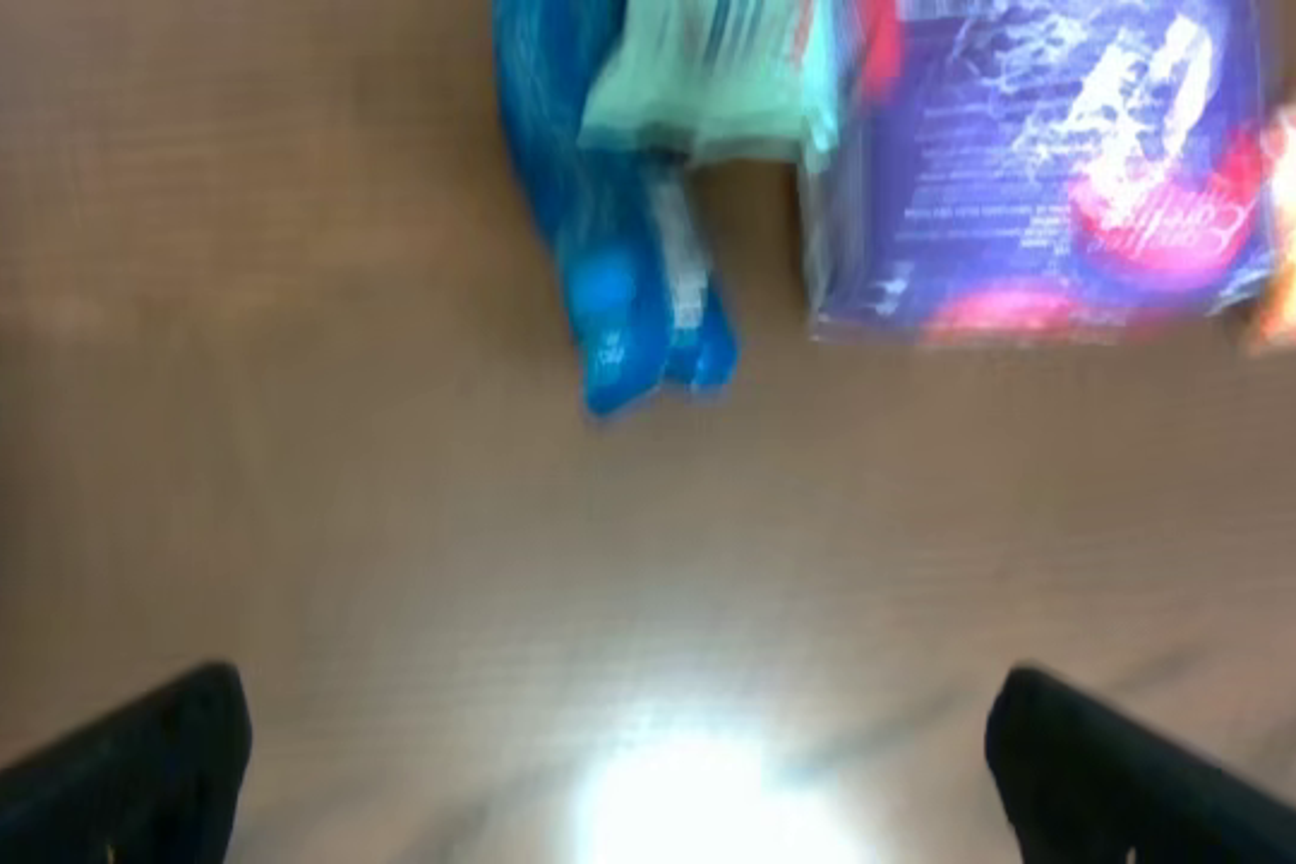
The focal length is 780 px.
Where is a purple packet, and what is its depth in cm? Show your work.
Position in the image: (1035, 212)
Endpoints: (822, 170), (1261, 170)
Span in the image = 1261 - 822 = 439 px
True span ~ 12.1 cm
Depth = focal length * true span / span in the image = 780 * 12.1 / 439 = 21.5 cm
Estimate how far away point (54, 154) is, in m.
0.282
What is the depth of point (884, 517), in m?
0.277
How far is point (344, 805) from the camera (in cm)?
28.4
